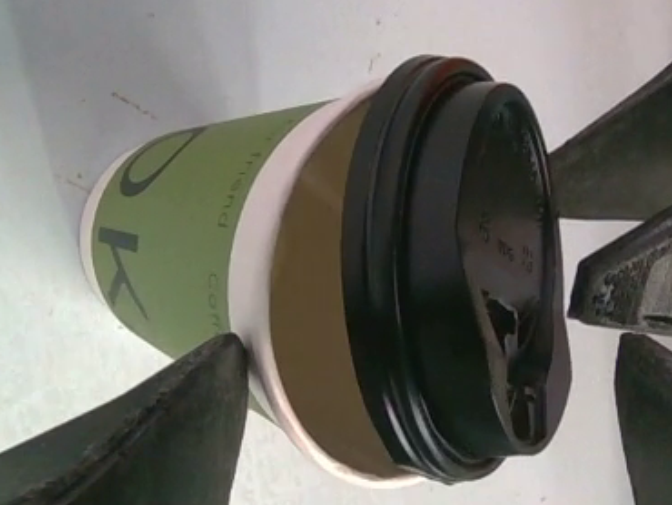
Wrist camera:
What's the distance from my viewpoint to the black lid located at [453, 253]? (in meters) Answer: 0.126 meters.
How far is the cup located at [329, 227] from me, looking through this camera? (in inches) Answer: 5.3 inches, roughly.
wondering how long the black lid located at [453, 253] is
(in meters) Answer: Probably 0.078 meters.
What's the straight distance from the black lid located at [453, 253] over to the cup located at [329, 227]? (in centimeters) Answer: The distance is about 2.3 centimeters.
